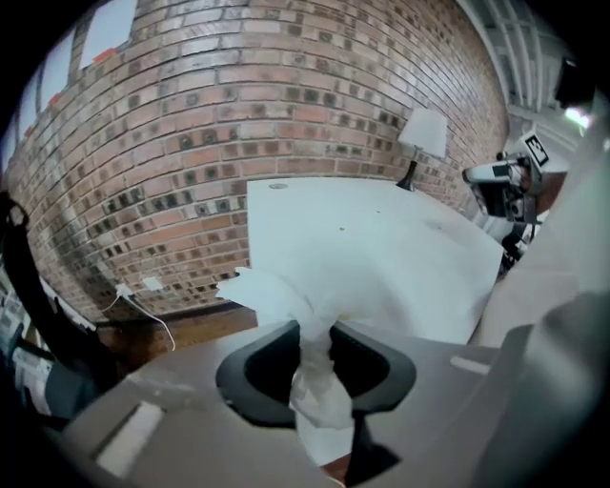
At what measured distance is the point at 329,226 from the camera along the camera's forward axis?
0.847 ft

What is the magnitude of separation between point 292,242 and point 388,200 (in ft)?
1.19

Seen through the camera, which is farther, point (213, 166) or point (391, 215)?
point (213, 166)

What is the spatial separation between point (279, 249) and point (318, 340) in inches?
5.29

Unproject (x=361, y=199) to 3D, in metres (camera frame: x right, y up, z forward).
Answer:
(0.147, 0.139, 0.382)

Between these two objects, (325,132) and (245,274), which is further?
(325,132)

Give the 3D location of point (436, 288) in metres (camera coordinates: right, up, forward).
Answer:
(0.178, -0.056, 0.161)

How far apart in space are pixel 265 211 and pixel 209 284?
0.65 m

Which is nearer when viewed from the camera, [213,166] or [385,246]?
[385,246]

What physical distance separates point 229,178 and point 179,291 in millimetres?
671

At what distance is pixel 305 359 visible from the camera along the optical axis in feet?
0.32

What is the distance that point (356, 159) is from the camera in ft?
1.79

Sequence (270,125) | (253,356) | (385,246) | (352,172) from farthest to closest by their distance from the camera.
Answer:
(352,172) → (270,125) → (385,246) → (253,356)

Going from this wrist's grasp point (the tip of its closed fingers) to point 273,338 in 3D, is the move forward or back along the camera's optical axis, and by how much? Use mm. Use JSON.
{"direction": "back", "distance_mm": 33}

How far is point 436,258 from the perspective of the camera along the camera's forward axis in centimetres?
20.9

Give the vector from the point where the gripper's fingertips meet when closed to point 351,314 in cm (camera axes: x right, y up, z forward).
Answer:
(3.5, -1.5, 3.0)

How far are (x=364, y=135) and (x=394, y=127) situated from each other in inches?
7.14

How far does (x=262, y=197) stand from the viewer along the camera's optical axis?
1.124ft

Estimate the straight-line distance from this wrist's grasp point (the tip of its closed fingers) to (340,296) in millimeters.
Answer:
49

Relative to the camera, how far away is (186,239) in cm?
48.7

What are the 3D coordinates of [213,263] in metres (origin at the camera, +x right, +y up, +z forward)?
(-0.459, -0.070, 0.609)

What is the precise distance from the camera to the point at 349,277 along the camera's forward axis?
172 millimetres

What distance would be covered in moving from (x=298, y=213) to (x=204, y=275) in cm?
64.8

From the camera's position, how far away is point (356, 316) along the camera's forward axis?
0.457 ft

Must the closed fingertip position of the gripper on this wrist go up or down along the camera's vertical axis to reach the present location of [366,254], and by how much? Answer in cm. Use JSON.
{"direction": "up", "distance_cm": 4.6}

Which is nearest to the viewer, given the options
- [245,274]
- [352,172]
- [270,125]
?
[245,274]

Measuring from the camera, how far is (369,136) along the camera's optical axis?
0.49 meters
